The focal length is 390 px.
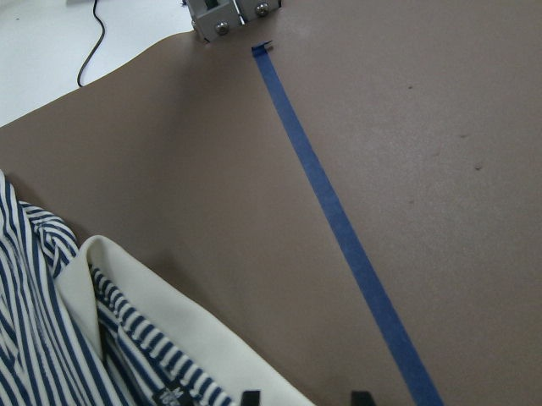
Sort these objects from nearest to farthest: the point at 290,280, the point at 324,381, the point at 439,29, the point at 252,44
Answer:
1. the point at 324,381
2. the point at 290,280
3. the point at 439,29
4. the point at 252,44

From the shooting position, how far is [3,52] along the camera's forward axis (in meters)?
0.64

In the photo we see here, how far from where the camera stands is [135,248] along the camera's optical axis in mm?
233

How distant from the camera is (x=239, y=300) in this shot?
19.8 cm

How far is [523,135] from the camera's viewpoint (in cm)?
19.7

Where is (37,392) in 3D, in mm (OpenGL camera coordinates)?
(-119, -98, -198)

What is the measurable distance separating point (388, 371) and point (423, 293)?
3.7cm

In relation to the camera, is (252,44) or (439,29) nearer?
(439,29)

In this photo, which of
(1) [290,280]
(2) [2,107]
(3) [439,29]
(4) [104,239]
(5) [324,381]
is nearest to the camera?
(5) [324,381]

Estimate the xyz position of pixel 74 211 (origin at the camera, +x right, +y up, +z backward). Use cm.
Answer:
(-13.3, -0.7, -26.3)

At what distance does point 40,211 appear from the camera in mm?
271

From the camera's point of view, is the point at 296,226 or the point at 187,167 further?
the point at 187,167

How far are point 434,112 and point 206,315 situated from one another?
164 millimetres

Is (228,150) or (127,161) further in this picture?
(127,161)

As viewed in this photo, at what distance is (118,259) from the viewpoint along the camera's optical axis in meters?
0.21

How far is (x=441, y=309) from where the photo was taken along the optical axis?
169 millimetres

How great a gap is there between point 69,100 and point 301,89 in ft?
0.67

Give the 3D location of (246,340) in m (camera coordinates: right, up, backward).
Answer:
(-0.012, -0.066, -0.187)

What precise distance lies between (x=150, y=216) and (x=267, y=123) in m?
0.09

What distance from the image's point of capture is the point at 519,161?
0.627 ft

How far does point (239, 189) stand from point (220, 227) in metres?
0.03

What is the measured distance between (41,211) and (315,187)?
0.631 ft

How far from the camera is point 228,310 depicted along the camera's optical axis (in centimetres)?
19.7
